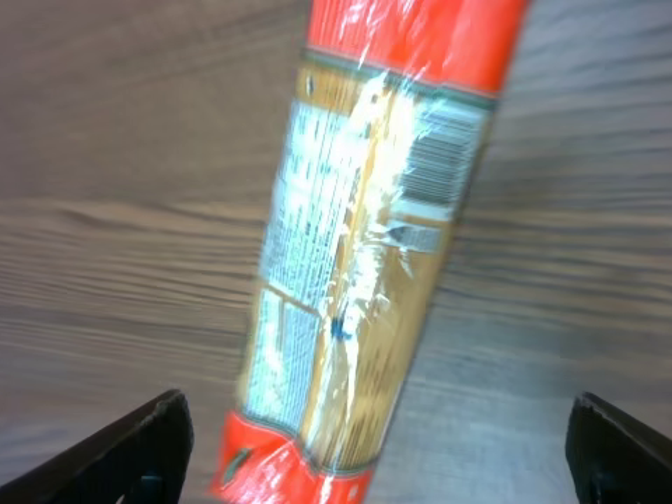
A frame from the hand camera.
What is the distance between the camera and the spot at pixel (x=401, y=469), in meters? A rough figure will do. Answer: 0.24 m.
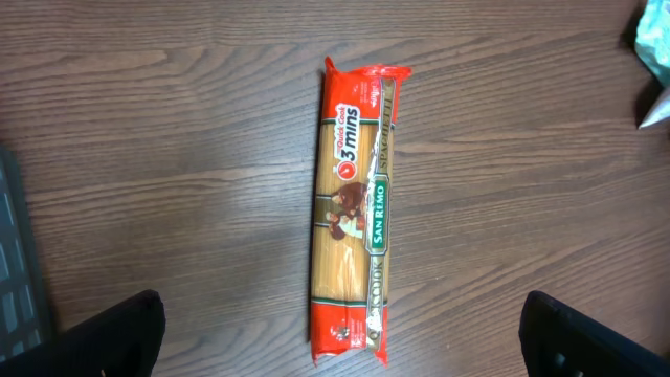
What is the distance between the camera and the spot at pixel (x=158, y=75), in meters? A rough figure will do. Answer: 0.33 m.
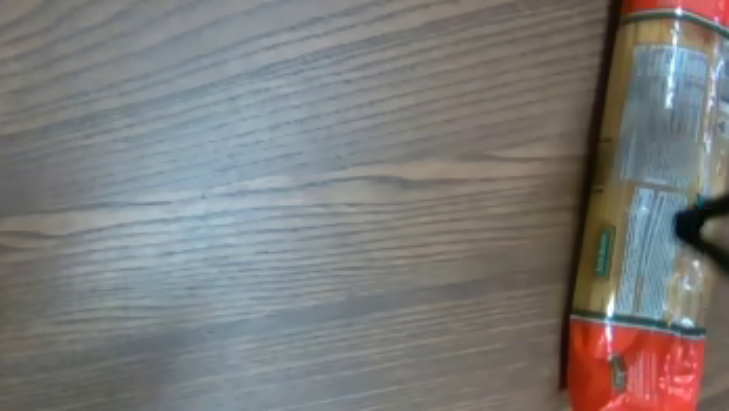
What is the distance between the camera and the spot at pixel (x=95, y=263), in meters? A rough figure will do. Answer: 0.33 m.
